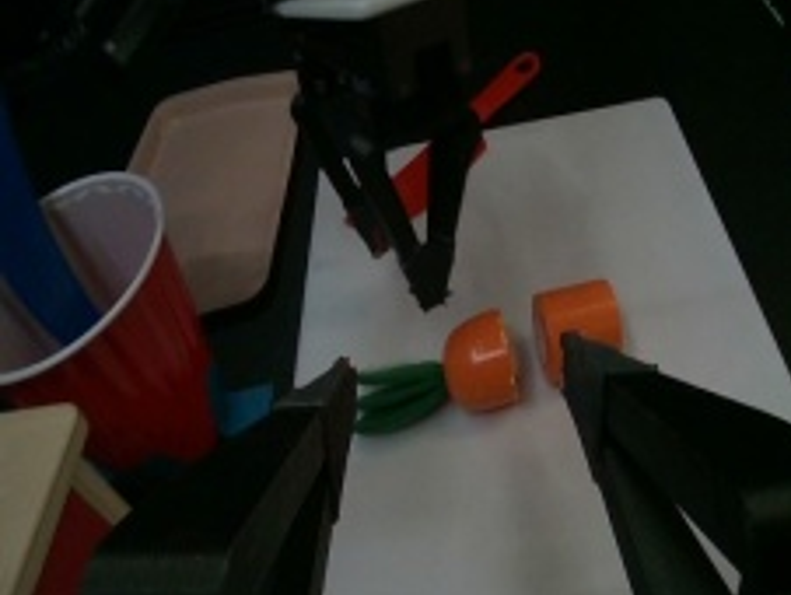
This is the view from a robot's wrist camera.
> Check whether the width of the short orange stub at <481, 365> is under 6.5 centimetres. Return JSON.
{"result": true}
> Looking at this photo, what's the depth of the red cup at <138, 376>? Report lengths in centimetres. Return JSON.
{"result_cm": 24.1}
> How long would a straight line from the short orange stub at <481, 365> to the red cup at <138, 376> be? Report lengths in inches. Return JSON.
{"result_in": 6.2}
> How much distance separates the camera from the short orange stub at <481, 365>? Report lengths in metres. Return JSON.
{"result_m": 0.274}
